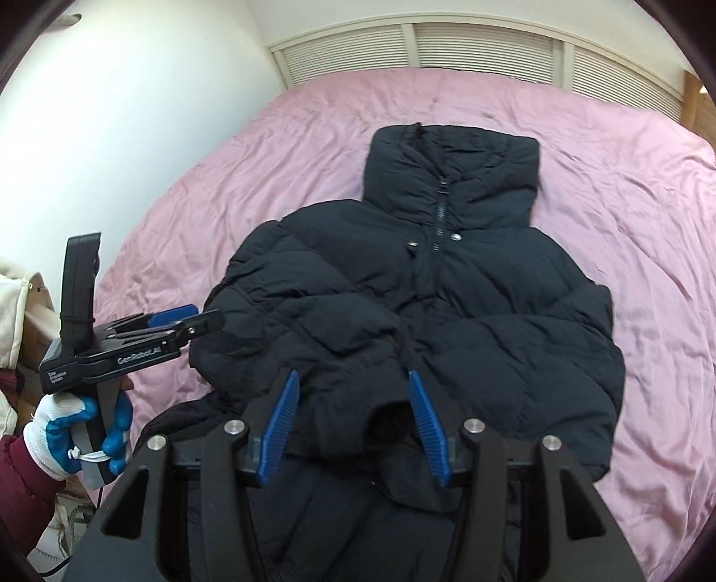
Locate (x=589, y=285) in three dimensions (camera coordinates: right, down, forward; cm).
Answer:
(29.2, -2.0, 24.7)

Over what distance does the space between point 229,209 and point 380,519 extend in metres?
0.591

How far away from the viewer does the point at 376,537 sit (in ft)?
0.581

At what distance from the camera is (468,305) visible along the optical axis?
297mm

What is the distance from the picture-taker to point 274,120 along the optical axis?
775mm

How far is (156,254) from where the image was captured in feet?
1.681

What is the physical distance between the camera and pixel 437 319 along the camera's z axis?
29.9 centimetres

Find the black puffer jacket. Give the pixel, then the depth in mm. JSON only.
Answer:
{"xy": [448, 314], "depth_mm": 300}

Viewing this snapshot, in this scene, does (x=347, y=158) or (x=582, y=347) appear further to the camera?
(x=347, y=158)

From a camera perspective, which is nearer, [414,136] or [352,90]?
[414,136]

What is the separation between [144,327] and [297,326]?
159 mm

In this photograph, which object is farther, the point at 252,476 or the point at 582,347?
the point at 582,347

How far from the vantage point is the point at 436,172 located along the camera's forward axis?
359 millimetres

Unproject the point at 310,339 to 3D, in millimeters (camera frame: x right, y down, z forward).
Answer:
(-38, 35, 247)

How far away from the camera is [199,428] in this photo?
0.913 feet

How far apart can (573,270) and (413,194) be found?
0.243 meters

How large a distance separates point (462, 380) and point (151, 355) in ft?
0.773

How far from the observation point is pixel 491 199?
1.086ft
